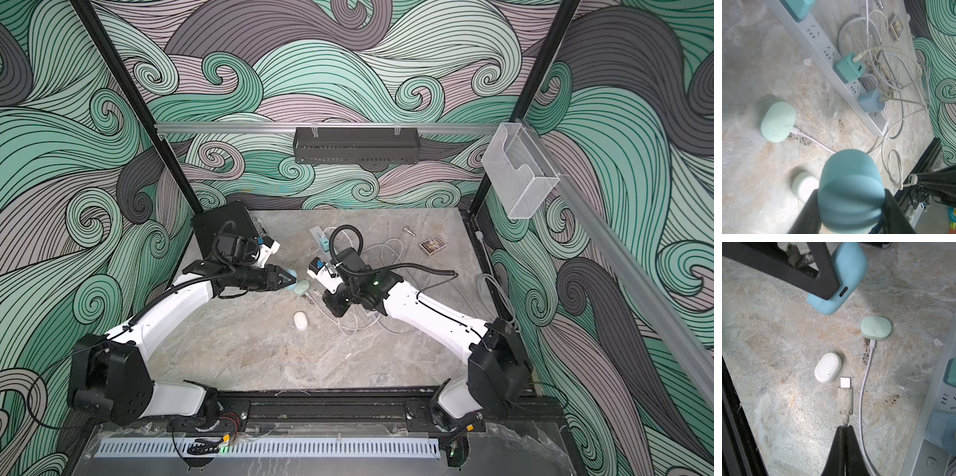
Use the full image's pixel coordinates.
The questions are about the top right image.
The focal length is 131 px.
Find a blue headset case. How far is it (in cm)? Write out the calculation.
Pixel: (851, 192)
Endpoints: (818, 191), (884, 191)
Apparent span = 884 − 818 = 66 px
Real span ≈ 3.9 cm
Distance from the camera = focal length × real span ÷ apparent span = 131 × 3.9 ÷ 66 = 7.7 cm
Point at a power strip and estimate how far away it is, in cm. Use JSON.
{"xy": [824, 52], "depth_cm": 25.2}
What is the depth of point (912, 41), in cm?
58.6
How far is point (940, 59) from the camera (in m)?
0.606
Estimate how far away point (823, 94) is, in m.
0.278
